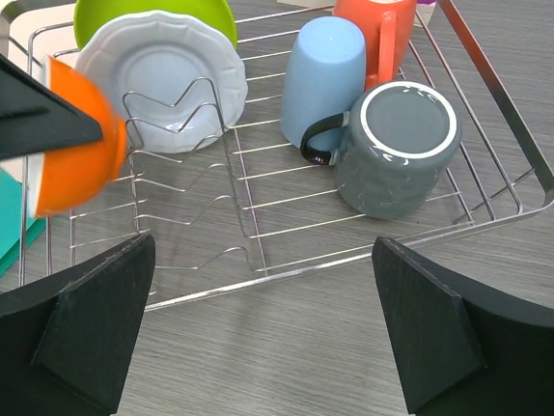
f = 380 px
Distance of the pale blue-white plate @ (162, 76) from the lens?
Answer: Roughly 32.7 cm
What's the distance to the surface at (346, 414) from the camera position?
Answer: Roughly 31.1 cm
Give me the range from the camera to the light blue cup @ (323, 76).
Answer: Roughly 29.1 cm
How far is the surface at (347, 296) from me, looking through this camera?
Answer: Roughly 34.7 cm
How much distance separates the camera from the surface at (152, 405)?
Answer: Roughly 32.1 cm
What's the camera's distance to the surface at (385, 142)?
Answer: Roughly 27.5 cm
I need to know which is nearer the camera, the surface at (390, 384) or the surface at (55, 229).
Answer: The surface at (390, 384)
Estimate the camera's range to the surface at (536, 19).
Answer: Roughly 45.8 cm
